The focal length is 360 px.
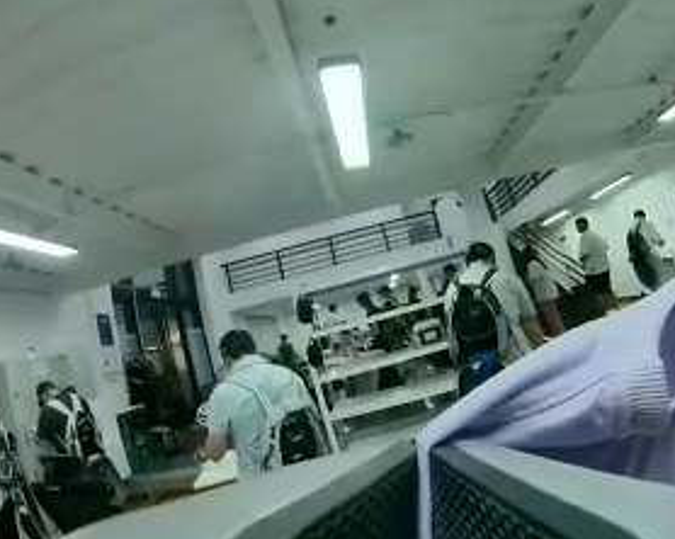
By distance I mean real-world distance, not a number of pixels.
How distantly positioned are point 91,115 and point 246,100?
892 mm

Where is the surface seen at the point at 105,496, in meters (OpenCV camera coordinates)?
(-1.223, 1.134, 1.614)

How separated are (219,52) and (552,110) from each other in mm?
2704

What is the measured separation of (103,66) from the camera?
5.073 ft

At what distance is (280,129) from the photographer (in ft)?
8.306

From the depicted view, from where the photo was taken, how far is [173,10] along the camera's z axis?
137.4 centimetres

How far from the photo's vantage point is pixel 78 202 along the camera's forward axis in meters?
2.572

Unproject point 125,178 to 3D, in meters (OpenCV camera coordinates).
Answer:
(-1.578, -0.652, 2.569)

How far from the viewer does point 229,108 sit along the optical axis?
2.162 m

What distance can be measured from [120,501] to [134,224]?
7.353ft

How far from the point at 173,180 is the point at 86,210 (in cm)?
72.3

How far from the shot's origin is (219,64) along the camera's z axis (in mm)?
1775

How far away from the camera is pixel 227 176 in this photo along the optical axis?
298.3cm

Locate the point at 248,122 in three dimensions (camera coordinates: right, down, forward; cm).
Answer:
(-60.7, -96.3, 235.6)

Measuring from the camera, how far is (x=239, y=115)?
2.252m

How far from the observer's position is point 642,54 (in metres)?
2.048

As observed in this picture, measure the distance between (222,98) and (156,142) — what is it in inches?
22.65
